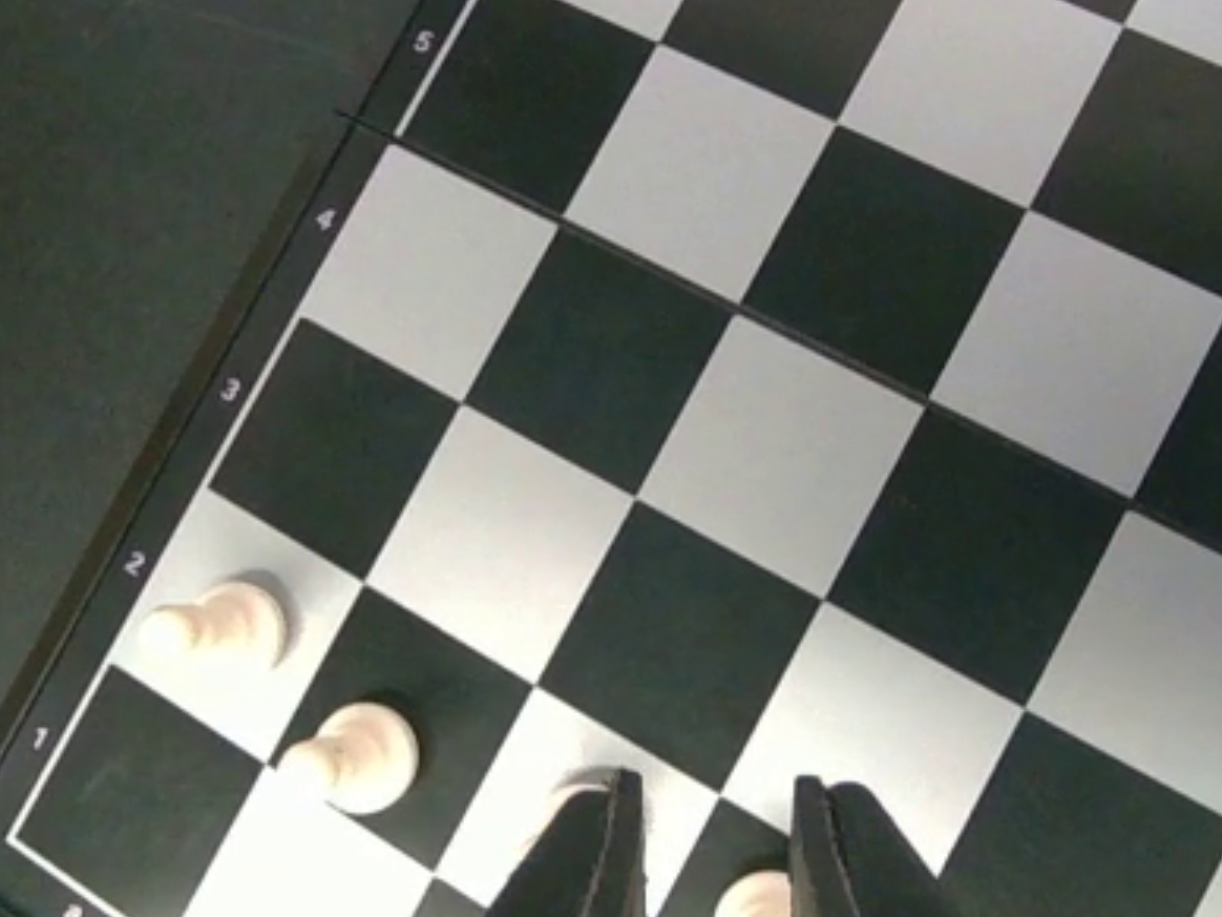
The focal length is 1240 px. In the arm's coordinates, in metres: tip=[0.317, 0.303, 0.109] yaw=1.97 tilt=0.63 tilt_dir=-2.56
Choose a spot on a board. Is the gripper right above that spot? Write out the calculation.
Board: pixel (984, 278)
Going straight down, the gripper lands at: (789, 752)
Error right in the image ≈ 0.030 m
Error up in the image ≈ 0.066 m
Image right, in the arm's axes = (cos(yaw), sin(yaw)) = (cos(1.97), sin(1.97)) = (-0.389, 0.921)
Image up, in the arm's axes = (-sin(yaw), cos(yaw)) = (-0.921, -0.389)
Move = error right × image right + error up × image up = 0.030 × (-0.389, 0.921) + 0.066 × (-0.921, -0.389) = (-0.072, 0.002) m
New position = tip + move = (0.317, 0.303) + (-0.072, 0.002) = (0.245, 0.305) m
Distance to move = √((-0.072)² + 0.002²) = 0.072 m
Lined up (within 0.02 m)? 0.072 ≥ 0.02, so no
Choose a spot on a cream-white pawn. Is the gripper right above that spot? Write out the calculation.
Cream-white pawn: pixel (360, 764)
Going straight down, the gripper lands at: (789, 752)
Error right in the image ≈ -0.059 m
Error up in the image ≈ -0.002 m
Image right, in the arm's axes = (cos(yaw), sin(yaw)) = (cos(1.97), sin(1.97)) = (-0.389, 0.921)
Image up, in the arm's axes = (-sin(yaw), cos(yaw)) = (-0.921, -0.389)
Move = error right × image right + error up × image up = -0.059 × (-0.389, 0.921) + (-0.002) × (-0.921, -0.389) = (0.025, -0.054) m
New position = tip + move = (0.317, 0.303) + (0.025, -0.054) = (0.342, 0.249) m
Distance to move = √(0.025² + (-0.054)²) = 0.060 m
Lined up (within 0.02 m)? 0.060 ≥ 0.02, so no
